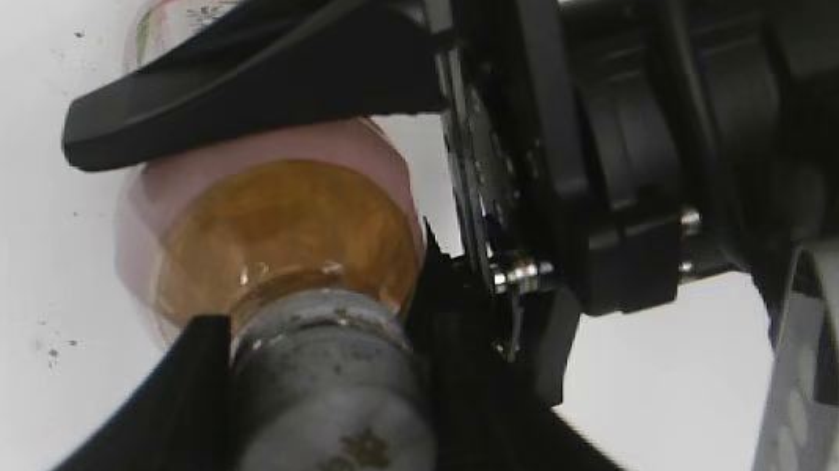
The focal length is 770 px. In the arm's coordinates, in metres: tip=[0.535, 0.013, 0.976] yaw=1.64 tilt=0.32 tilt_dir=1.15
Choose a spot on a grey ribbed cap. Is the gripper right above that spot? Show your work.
Grey ribbed cap: pixel (338, 441)
Where the gripper would land: (334, 382)
Offset right in the image ~ -0.005 m
Offset up in the image ~ 0.009 m (as if seen from straight overhead; perspective puts the point's pixel below the landing spot)
Image right, in the arm's axes = (cos(yaw), sin(yaw)) = (cos(1.64), sin(1.64)) = (-0.069, 0.998)
Image up, in the arm's axes = (-sin(yaw), cos(yaw)) = (-0.998, -0.069)
Move = offset right * image right + offset up * image up = -0.005 * (-0.069, 0.998) + 0.009 * (-0.998, -0.069) = (-0.009, -0.006) m
Target = tip + move = (0.535, 0.013) + (-0.009, -0.006) = (0.526, 0.007) m
Length of the move = sqrt((-0.009)**2 + (-0.006)**2) = 0.011 m
Lined up (within 0.02 m)? 0.011 < 0.02, so yes
